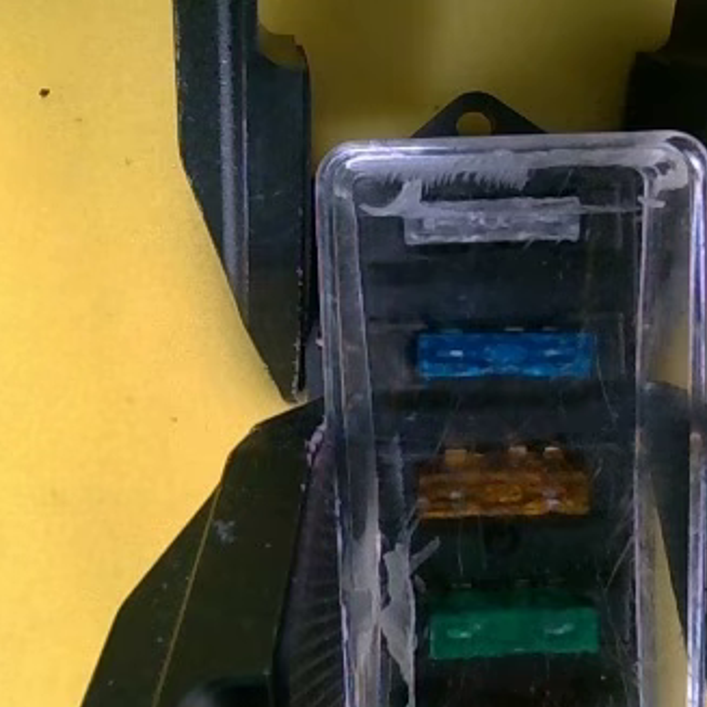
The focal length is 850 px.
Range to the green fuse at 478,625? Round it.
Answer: Around 9 cm
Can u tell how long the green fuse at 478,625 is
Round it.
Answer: Around 2 cm
